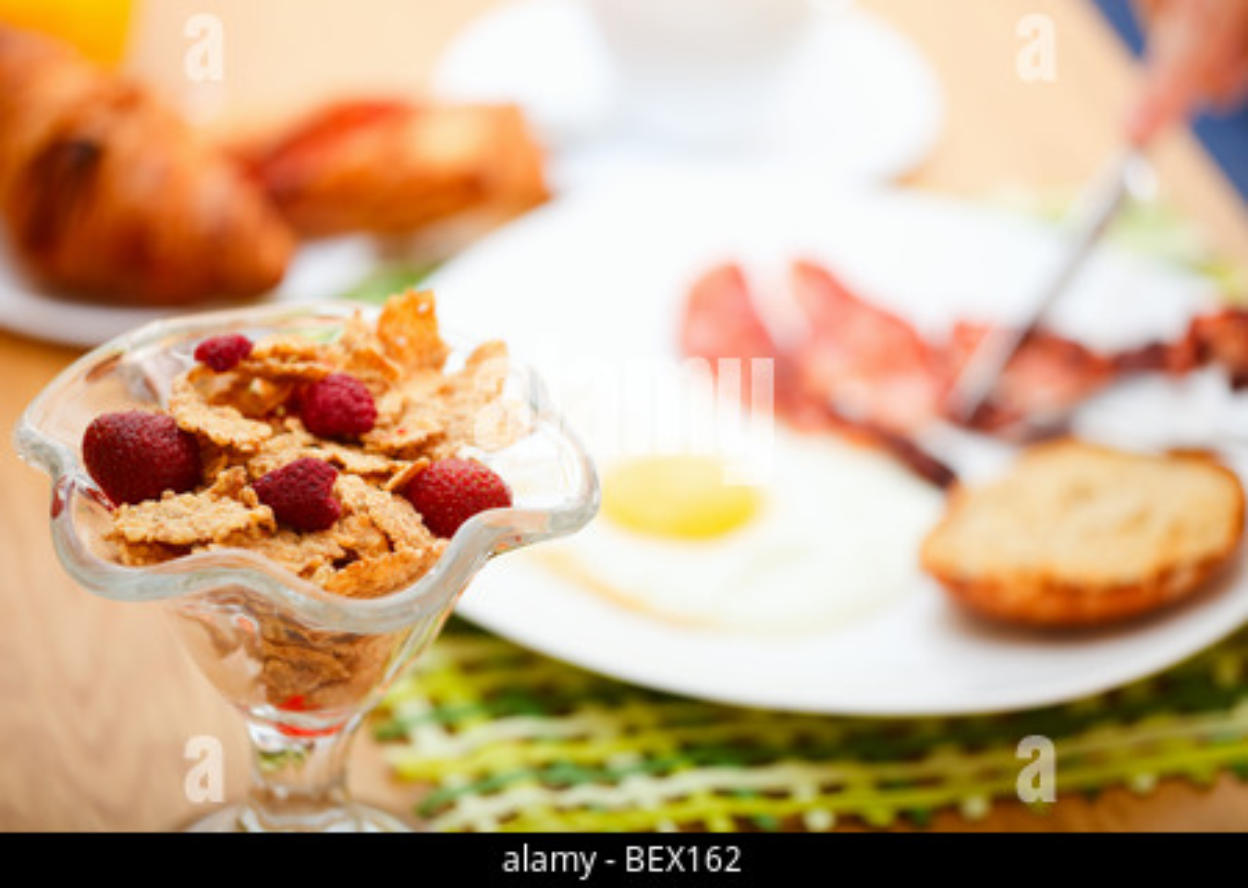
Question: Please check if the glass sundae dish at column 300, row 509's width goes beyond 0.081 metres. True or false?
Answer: true

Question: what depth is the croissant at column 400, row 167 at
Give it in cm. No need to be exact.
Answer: Approximately 71 centimetres.

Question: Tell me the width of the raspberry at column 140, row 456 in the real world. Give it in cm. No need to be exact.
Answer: I'd put it at 2 centimetres.

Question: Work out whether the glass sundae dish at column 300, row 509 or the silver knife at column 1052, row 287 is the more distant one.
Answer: The silver knife is the farther one.

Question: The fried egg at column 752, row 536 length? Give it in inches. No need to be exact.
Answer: Somewhere around 4 inches.

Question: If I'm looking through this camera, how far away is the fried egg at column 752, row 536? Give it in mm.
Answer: Its depth is about 623 millimetres.

